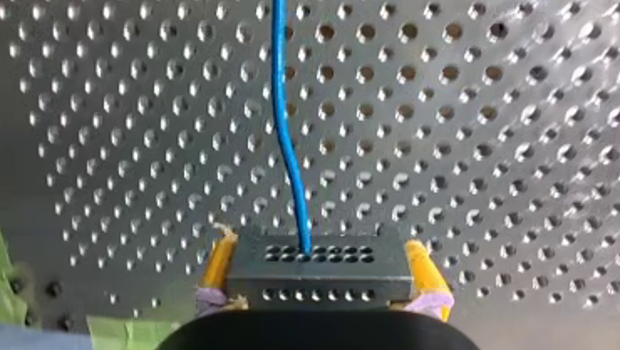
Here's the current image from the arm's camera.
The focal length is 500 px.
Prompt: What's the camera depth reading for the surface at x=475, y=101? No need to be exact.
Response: Around 24 cm.

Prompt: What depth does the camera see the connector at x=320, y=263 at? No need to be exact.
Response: That's 11 cm.

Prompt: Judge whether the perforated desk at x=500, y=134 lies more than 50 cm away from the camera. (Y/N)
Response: N.

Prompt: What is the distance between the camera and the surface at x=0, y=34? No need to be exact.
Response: 27 cm.

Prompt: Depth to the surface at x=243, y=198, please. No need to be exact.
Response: Maybe 29 cm.

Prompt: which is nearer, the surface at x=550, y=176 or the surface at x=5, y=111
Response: Looks like the surface at x=550, y=176.

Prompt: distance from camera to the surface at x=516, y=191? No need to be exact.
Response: Approximately 26 cm.

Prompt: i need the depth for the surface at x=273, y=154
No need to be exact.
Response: Around 27 cm.

